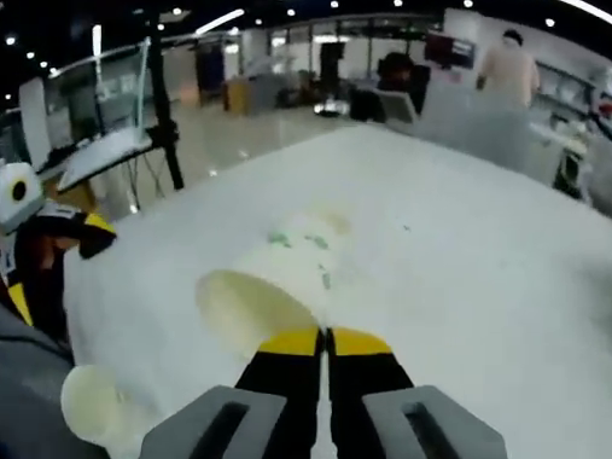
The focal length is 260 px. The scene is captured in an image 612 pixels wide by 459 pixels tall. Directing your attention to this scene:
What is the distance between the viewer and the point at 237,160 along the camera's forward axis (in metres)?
2.955

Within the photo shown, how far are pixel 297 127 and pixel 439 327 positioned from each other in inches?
160.67

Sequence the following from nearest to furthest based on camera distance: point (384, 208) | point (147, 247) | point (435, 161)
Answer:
point (147, 247)
point (384, 208)
point (435, 161)

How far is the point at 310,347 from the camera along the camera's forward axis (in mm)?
95

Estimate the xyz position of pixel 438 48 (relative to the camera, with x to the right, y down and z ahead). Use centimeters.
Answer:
(141.0, -193.6, 197.4)

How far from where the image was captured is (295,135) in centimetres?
358.5

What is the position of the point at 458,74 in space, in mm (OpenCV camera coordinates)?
(1694, -1731, 2111)

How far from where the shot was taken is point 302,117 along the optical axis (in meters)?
4.416

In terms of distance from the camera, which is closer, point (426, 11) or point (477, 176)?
point (477, 176)

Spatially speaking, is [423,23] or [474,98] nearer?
[474,98]

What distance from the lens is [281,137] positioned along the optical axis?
11.686 ft

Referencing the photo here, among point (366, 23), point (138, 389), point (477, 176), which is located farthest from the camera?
point (366, 23)

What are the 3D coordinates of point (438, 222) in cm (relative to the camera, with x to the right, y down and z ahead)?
(26.3, -1.1, 46.2)

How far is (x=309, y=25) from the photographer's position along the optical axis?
4.273 meters

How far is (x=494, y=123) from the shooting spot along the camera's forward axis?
707 mm

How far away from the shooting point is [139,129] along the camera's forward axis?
0.452m

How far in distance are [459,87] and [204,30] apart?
5.839 metres

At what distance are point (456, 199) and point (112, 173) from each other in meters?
2.402

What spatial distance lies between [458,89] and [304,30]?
17.081 feet

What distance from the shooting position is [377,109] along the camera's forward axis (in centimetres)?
373.8

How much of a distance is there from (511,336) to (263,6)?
620.5cm

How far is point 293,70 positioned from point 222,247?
553.4 centimetres

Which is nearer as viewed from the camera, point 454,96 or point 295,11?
point 454,96
